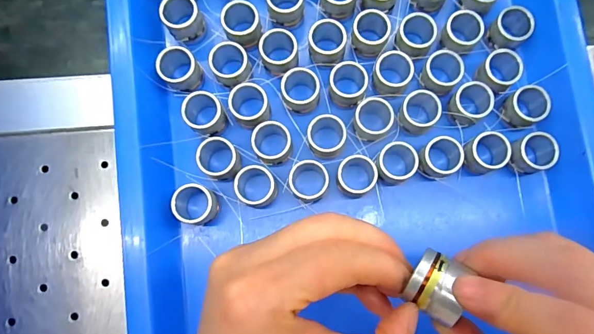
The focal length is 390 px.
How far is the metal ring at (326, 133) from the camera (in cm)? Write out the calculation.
Endpoints: (326, 114), (326, 158)
Actual size ~ 2.9 cm
Apparent size = 158 - 114 = 44 px
Distance from the camera = focal length * actual size / apparent size = 390 * 2.9 / 44 = 25.7 cm
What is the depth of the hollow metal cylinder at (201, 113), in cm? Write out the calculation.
Endpoints: (181, 114), (226, 114)
Actual size ~ 3.0 cm
Apparent size = 226 - 181 = 45 px
Distance from the camera = focal length * actual size / apparent size = 390 * 3.0 / 45 = 26.0 cm
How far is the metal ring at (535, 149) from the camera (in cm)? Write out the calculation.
Endpoints: (512, 152), (559, 152)
Actual size ~ 3.2 cm
Apparent size = 559 - 512 = 47 px
Distance from the camera = focal length * actual size / apparent size = 390 * 3.2 / 47 = 26.6 cm
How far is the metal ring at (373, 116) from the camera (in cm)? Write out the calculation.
Endpoints: (373, 96), (373, 141)
Actual size ~ 2.9 cm
Apparent size = 141 - 96 = 45 px
Distance from the camera = focal length * actual size / apparent size = 390 * 2.9 / 45 = 25.1 cm
